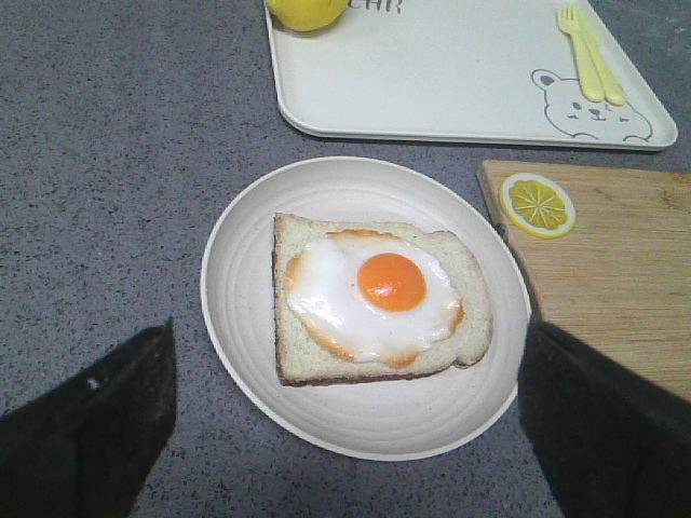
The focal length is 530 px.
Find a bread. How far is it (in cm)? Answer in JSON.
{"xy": [303, 362], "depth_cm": 28.5}
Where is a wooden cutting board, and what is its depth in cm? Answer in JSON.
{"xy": [610, 281], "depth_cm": 36.8}
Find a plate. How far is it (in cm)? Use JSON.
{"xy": [423, 418], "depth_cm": 29.3}
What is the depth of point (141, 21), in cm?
43.9
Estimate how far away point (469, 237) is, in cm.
35.7
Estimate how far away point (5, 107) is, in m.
0.359
